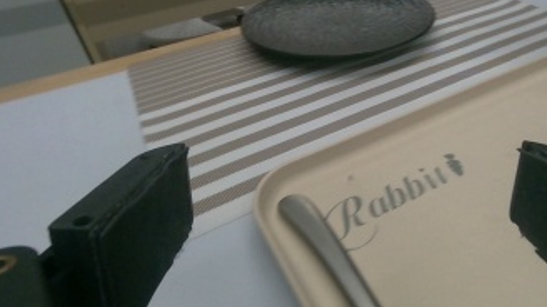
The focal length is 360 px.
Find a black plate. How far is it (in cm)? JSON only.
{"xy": [334, 20], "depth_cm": 41.1}
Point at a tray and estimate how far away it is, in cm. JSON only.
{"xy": [457, 276], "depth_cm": 16.9}
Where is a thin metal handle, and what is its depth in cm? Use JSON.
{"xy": [297, 209], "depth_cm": 19.9}
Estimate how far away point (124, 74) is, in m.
0.37
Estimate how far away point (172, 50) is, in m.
0.45
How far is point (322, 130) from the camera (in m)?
0.27
